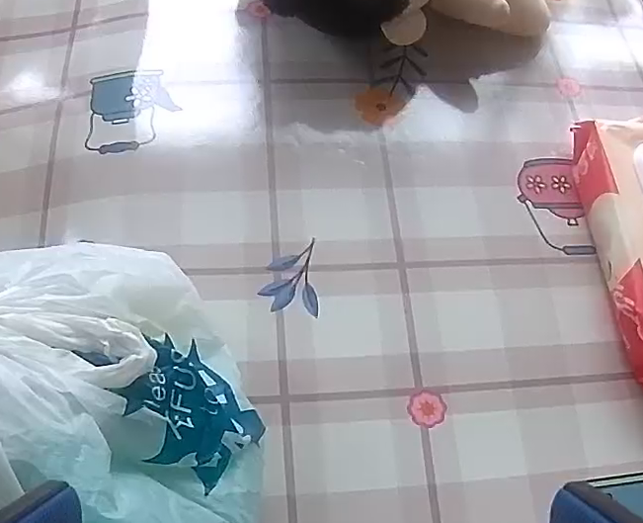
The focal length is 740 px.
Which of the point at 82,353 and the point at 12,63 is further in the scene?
the point at 12,63

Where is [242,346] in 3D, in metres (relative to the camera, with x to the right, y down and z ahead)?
(-0.046, 0.049, 0.429)

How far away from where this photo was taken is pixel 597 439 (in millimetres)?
413

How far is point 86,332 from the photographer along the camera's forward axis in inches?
11.59

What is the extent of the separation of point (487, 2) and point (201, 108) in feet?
0.72

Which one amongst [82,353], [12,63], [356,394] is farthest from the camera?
[12,63]

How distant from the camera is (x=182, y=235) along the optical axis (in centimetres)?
46.2

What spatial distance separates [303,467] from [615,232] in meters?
0.24

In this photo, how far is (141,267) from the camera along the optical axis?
35.2cm

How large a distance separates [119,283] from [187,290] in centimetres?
4.4

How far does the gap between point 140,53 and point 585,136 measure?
1.071 ft

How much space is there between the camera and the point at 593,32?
58.3 centimetres

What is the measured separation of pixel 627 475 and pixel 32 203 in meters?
0.42

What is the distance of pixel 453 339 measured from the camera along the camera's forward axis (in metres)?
0.44

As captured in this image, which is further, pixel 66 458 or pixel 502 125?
pixel 502 125

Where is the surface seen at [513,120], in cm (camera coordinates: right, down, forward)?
(13.9, -10.5, 52.4)

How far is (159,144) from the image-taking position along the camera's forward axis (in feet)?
1.63

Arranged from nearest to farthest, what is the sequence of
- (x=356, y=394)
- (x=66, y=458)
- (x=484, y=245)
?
(x=66, y=458) < (x=356, y=394) < (x=484, y=245)

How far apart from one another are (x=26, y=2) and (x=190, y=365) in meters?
0.41

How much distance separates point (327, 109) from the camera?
1.695 ft

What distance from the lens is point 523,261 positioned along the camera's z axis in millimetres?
468

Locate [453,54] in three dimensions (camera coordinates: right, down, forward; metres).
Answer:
(0.101, -0.160, 0.551)

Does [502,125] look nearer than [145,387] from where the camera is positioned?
No
